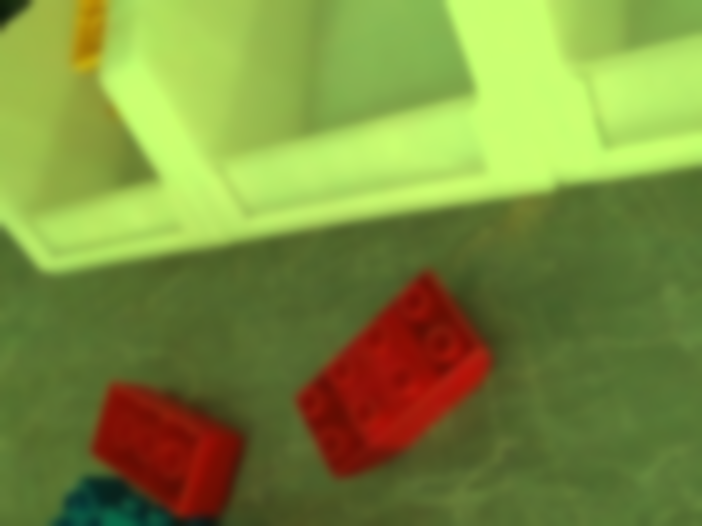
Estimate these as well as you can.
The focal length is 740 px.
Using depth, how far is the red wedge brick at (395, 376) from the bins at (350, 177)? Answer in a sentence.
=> From the red wedge brick at (395, 376) to the bins at (350, 177) it is 6.0 centimeters.
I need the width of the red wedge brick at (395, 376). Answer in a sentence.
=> The real-world width of the red wedge brick at (395, 376) is close to 3.5 centimeters.
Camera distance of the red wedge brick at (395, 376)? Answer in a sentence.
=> The red wedge brick at (395, 376) has a depth from the camera of 21.5 centimeters.
